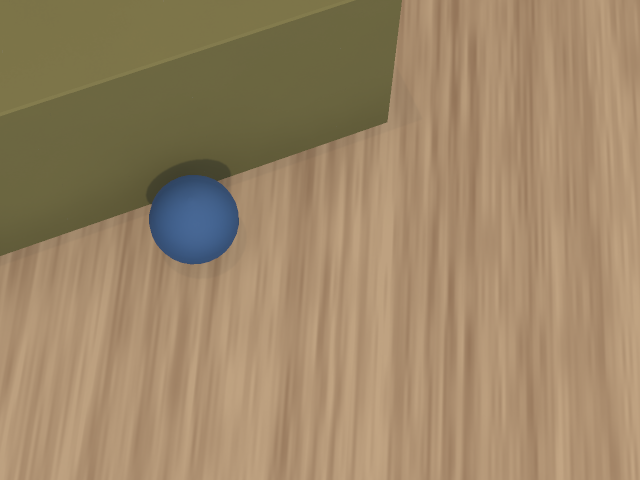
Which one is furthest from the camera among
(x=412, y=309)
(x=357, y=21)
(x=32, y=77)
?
(x=412, y=309)

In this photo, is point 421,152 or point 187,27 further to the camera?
point 421,152

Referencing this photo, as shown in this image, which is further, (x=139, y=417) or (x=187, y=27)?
(x=139, y=417)

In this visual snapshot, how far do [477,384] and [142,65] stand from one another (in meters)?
0.175

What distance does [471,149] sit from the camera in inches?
20.05

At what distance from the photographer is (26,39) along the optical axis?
414 millimetres

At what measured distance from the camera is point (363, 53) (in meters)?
0.457

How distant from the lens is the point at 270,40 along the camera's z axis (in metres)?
0.425

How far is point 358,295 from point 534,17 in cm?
15.4

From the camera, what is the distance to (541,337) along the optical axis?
47.5 centimetres

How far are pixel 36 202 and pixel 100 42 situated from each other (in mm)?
77

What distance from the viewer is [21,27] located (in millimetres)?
416

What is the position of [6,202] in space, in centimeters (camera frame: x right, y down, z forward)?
(-11.6, -1.4, 45.2)

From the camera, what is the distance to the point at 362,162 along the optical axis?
506 millimetres

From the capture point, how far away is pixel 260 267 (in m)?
0.486

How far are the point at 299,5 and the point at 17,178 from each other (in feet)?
0.391

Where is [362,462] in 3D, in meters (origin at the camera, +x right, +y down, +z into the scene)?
(0.016, 0.083, 0.454)
